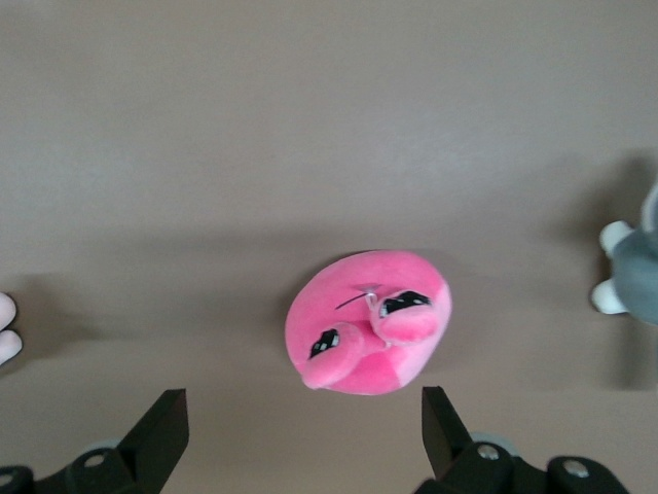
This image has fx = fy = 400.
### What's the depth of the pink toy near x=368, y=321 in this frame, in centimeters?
Around 36.4 cm.

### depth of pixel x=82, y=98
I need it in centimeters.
Roughly 49.9 cm from the viewpoint.

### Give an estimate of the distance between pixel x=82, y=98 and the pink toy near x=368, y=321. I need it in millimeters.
They're about 454 mm apart.

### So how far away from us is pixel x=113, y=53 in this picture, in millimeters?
Estimated at 489 mm.

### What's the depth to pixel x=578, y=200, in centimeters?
47.0 cm from the camera.

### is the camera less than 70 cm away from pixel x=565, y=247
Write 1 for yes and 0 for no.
1

